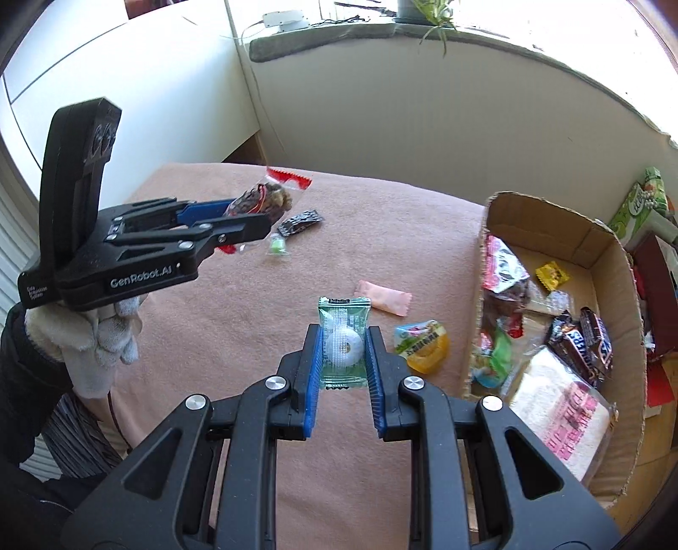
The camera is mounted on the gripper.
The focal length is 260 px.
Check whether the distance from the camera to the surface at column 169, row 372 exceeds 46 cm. No.
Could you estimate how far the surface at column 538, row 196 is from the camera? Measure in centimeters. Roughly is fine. 57
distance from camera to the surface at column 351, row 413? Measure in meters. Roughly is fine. 0.18
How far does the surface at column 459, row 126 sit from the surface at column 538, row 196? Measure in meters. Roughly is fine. 0.31
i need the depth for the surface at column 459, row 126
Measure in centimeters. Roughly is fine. 53
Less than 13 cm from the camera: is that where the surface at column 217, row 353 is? No.
